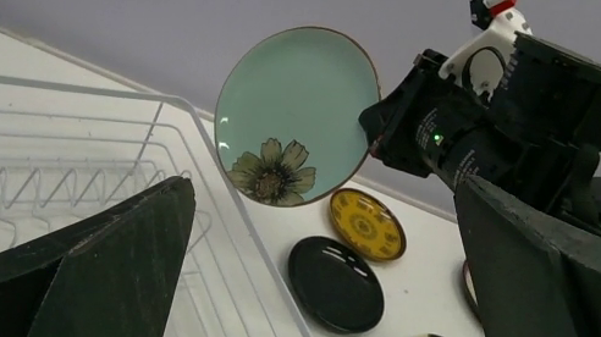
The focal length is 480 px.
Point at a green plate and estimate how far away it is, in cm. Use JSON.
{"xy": [288, 136], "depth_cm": 50.7}
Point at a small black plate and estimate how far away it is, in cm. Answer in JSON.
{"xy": [337, 291], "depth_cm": 64.1}
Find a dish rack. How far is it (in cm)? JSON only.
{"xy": [44, 154], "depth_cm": 55.1}
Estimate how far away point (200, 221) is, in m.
0.607
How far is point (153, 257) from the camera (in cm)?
11.9
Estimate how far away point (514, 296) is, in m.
0.103
